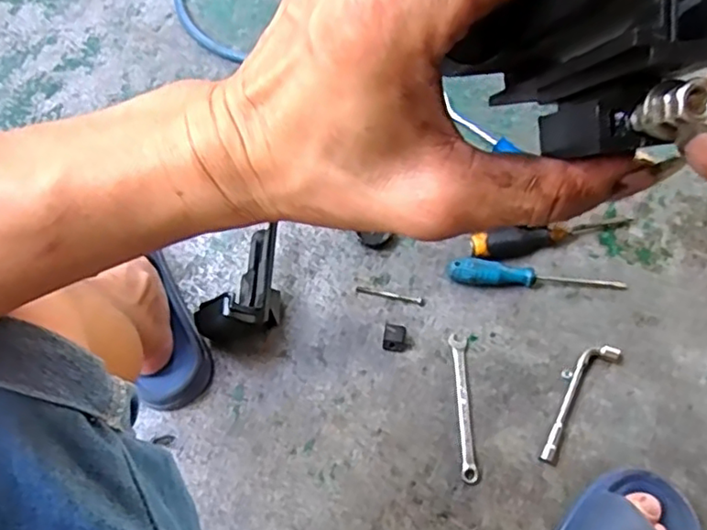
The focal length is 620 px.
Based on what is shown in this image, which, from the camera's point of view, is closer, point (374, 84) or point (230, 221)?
point (374, 84)

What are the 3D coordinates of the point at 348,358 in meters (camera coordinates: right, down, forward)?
(-0.006, 0.104, 0.683)

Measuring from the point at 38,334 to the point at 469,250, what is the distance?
558 mm

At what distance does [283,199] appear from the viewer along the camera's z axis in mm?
197

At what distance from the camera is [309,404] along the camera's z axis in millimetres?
664

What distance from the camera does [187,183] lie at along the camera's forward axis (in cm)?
19.5

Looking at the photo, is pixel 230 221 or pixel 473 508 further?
pixel 473 508

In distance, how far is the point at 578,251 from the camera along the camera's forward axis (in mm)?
727

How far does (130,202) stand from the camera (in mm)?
194

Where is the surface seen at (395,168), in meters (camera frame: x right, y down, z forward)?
(0.012, -0.027, 0.175)

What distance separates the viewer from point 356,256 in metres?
0.732

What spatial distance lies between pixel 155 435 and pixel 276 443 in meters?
0.132

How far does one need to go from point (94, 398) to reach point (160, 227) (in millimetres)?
99

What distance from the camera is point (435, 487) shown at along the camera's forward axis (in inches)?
24.71

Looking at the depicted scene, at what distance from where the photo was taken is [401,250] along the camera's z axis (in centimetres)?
73.2

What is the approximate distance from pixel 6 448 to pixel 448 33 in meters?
0.211

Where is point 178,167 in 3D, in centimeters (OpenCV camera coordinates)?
(-5.6, -3.1, 19.3)

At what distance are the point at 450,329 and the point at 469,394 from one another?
2.93 inches

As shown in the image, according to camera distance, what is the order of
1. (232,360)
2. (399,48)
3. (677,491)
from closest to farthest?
(399,48)
(677,491)
(232,360)

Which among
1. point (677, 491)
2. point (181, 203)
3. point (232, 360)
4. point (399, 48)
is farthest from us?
point (232, 360)

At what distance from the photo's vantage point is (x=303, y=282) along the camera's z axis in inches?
28.32

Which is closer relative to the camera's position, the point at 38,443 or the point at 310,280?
the point at 38,443

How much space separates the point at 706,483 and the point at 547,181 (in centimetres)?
59.5
